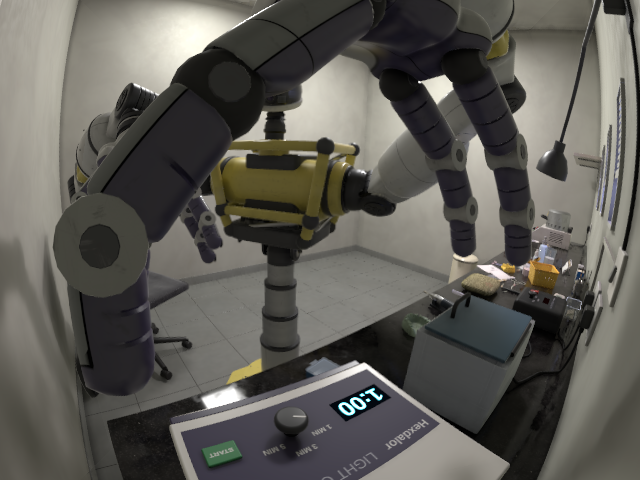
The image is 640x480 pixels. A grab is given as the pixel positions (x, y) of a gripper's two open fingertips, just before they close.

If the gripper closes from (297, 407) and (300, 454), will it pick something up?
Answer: Yes

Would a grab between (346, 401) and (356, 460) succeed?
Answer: No

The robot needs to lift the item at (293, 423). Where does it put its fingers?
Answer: [[260, 427], [322, 429]]

